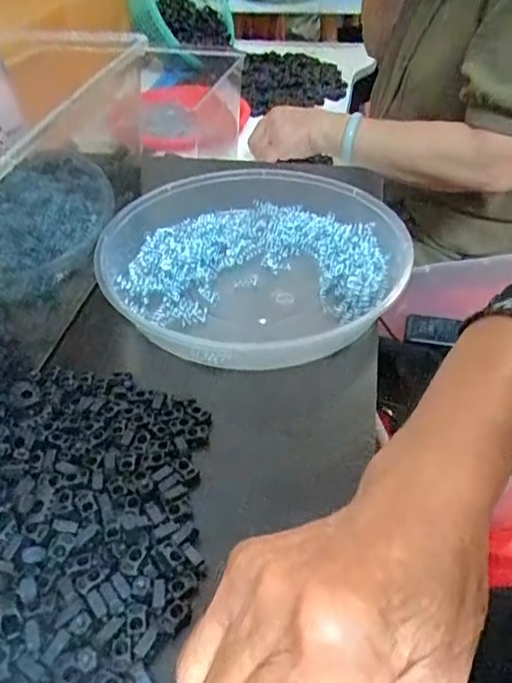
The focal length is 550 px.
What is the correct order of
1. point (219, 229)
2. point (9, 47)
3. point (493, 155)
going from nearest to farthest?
point (219, 229)
point (493, 155)
point (9, 47)

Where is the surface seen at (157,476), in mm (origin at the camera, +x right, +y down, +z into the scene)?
(-54, 74, 301)

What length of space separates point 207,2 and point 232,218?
90.9 cm

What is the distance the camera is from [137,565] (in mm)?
261

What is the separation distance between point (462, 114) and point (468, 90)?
2.50 inches

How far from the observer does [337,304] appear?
0.410 meters

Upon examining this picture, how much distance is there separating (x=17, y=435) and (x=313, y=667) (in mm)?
237

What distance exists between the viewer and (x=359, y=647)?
0.478 ft

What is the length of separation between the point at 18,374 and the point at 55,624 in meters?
0.156

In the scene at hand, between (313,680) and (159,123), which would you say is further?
(159,123)

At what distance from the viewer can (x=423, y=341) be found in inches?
26.33

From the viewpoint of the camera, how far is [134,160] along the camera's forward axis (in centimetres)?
49.1

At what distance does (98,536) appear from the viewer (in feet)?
0.912

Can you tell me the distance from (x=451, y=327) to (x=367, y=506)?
536 millimetres

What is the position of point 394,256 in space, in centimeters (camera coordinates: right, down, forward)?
(10.8, -6.6, 42.6)

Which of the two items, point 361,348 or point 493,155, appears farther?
point 493,155

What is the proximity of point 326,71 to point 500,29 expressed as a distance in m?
0.718

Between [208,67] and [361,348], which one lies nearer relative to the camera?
[361,348]

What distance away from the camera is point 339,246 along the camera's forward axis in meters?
0.456

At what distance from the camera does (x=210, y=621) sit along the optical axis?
185 millimetres

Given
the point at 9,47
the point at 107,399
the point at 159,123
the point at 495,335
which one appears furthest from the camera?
the point at 9,47

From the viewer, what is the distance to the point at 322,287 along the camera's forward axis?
42.5cm

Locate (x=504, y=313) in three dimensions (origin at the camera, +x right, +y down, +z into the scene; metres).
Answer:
(0.128, -0.014, 0.282)
